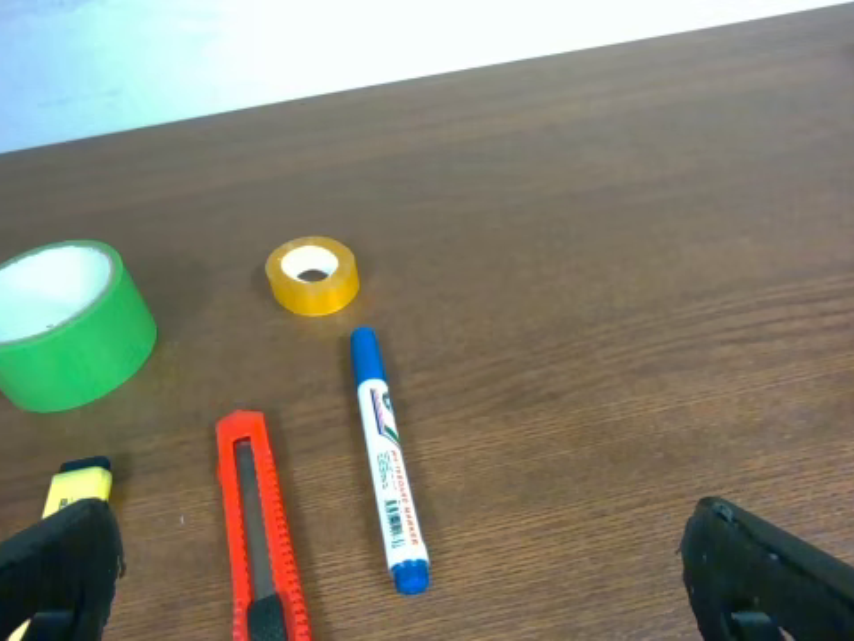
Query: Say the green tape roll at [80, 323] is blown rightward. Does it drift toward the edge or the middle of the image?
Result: The middle
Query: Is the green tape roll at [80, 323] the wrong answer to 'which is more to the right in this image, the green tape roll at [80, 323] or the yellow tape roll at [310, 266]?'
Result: Yes
